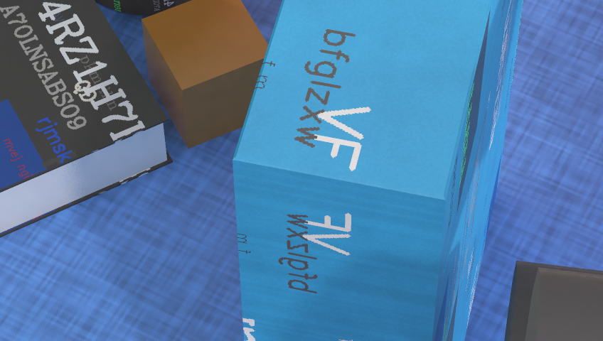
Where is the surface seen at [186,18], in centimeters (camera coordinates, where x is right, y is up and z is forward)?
(-4.9, 6.5, 83.2)

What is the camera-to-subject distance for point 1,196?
800 mm

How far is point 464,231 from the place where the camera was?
2.034 feet

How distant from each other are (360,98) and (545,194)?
334 mm

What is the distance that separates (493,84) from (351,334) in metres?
0.110

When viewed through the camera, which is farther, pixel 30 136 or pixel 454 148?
pixel 30 136

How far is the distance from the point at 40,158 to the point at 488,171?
19.8 centimetres

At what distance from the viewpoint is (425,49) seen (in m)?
0.519

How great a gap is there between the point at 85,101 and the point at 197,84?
4.9 cm

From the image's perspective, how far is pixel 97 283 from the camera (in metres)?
0.807

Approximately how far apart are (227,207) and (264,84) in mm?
318

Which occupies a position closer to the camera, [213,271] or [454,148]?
[454,148]

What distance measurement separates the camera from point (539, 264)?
556mm

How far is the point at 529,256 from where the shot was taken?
0.812 m

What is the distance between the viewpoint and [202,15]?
0.833m

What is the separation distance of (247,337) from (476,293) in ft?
0.799

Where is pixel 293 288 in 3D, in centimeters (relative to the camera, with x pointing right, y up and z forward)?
(-0.2, -3.3, 54.6)

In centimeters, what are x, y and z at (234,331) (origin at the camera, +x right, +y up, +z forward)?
(-2.8, -6.6, 79.3)

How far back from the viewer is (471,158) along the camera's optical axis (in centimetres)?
57.5

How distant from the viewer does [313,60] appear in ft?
1.697
